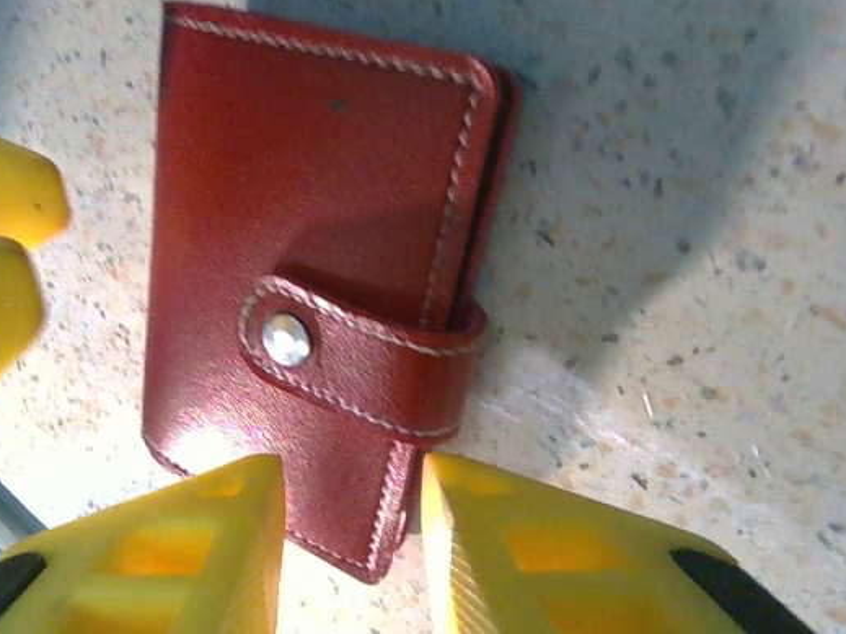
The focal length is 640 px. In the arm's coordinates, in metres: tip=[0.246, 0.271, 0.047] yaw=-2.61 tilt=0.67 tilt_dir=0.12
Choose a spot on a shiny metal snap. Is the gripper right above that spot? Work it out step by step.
Shiny metal snap: pixel (284, 336)
Going straight down, the gripper lands at: (416, 436)
Gap right in the picture ≈ -0.024 m
Gap up in the picture ≈ 0.014 m
Picture right, in the arm's axes = (cos(yaw), sin(yaw)) = (cos(-2.61), sin(-2.61)) = (-0.862, -0.507)
Picture up, in the arm's axes = (-sin(yaw), cos(yaw)) = (0.507, -0.862)
Move = gap right × picture right + gap up × picture up = -0.024 × (-0.862, -0.507) + 0.014 × (0.507, -0.862) = (0.028, 0.000) m
New position = tip + move = (0.246, 0.271) + (0.028, 0.000) = (0.274, 0.271) m
Length of the move = √(0.028² + 0.000²) = 0.028 m
Lined up (within 0.02 m)? 0.028 ≥ 0.02, so no
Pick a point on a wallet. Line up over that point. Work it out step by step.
Wallet: pixel (331, 160)
Going straight down, the gripper lands at: (416, 436)
Gap right in the picture ≈ -0.016 m
Gap up in the picture ≈ 0.045 m
Picture right, in the arm's axes = (cos(yaw), sin(yaw)) = (cos(-2.61), sin(-2.61)) = (-0.862, -0.507)
Picture up, in the arm's axes = (-sin(yaw), cos(yaw)) = (0.507, -0.862)
Move = gap right × picture right + gap up × picture up = -0.016 × (-0.862, -0.507) + 0.045 × (0.507, -0.862) = (0.037, -0.031) m
New position = tip + move = (0.246, 0.271) + (0.037, -0.031) = (0.283, 0.240) m
Length of the move = √(0.037² + (-0.031)²) = 0.048 m
Lined up before the move (within 0.02 m)? 0.048 ≥ 0.02, so no
